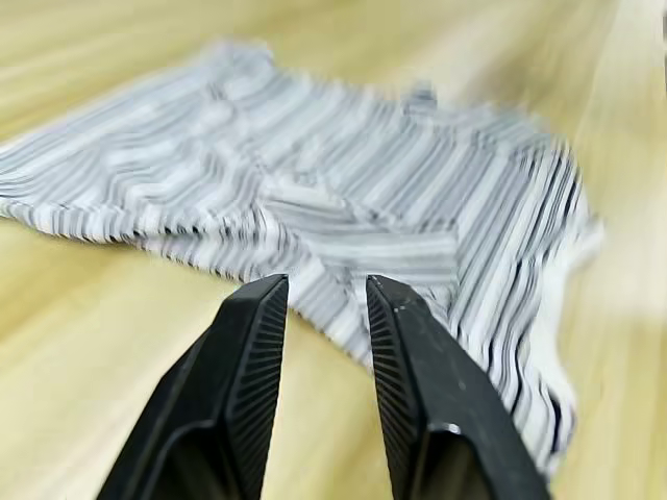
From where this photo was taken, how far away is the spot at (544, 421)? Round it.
0.16 m.
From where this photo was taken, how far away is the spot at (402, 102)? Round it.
0.35 m.
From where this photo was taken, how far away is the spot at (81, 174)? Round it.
0.23 m.
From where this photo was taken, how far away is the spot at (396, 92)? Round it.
0.36 m.
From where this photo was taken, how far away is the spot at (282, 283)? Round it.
0.09 m.
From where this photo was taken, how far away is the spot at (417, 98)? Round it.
0.36 m.
